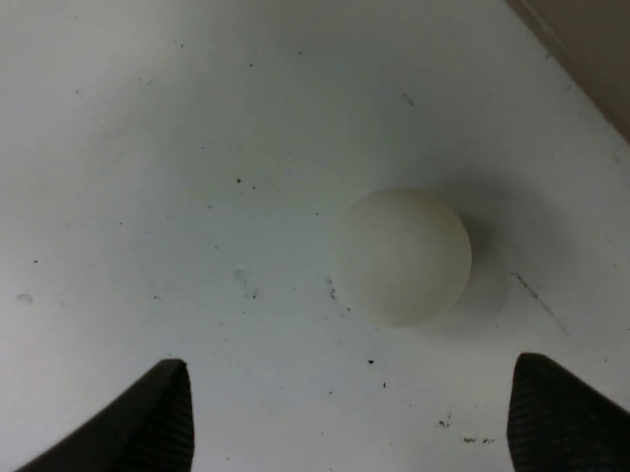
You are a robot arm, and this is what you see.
[request] From this vantage point, how far off is the point at (107,40), in millimeters? Leave out the unit.
[reply] 239
[request] From this vantage point, how far off is the point at (145,352), in millimeters? Leave out the unit.
[reply] 223
[request] From this vantage point, how far off is the point at (46,268), in millimeters? Leave out the unit.
[reply] 236
[request] From this vantage point, how far off is the point at (246,261), in millimeters? Leave out the unit.
[reply] 216
[request] From this vantage point, how far off is the point at (329,57), in millimeters? Leave out the unit.
[reply] 217
